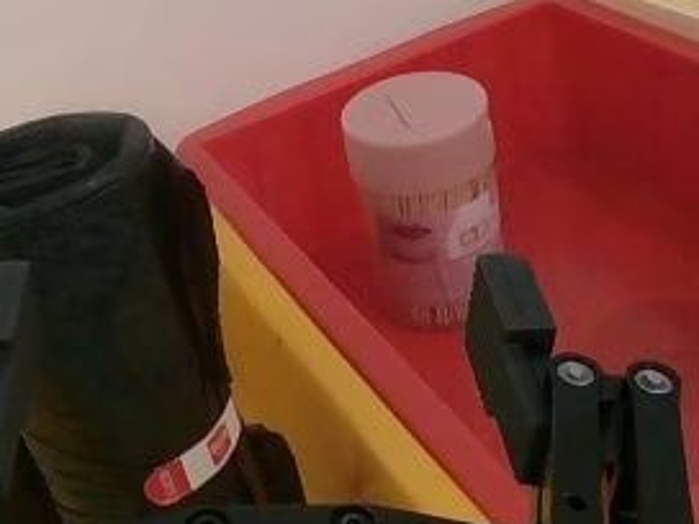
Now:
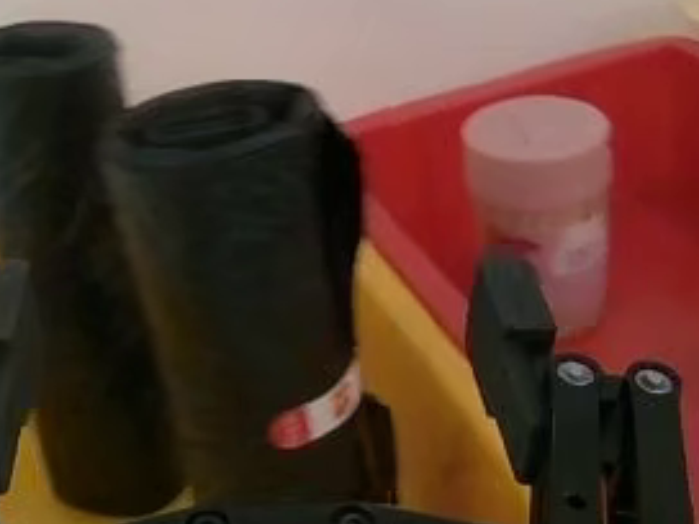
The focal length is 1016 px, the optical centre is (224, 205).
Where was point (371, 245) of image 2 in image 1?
[253, 257]
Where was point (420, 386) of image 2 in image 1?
[311, 405]
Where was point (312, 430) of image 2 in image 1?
[191, 480]
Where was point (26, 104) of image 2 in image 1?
out of view
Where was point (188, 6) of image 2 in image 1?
[45, 15]
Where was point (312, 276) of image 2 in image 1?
[166, 322]
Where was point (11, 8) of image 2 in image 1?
out of view
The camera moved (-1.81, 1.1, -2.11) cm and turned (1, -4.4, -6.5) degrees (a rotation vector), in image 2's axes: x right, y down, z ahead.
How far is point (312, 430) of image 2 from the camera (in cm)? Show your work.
In image 1: (191, 480)
Lens distortion: small
Without the rotation = (191, 480) rotated by (-1, 4.4, 6.5) degrees = (237, 498)
Disparity in x = 237 - 312 = -75 px
Pixels from centre = 237 - 224 = 13 px
Depth = (focal length * move right - pixels from centre * move ahead) / disparity = (1016 * (-1.81) - 13 * (-2.11)) / (-75) = (-1838.96 - (-27.43)) / (-75) = -1811.53 / (-75) = 24.2 cm
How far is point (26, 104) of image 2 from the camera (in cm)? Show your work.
In image 1: out of view, so can't triangulate
Depth by eye: about 28.2 cm
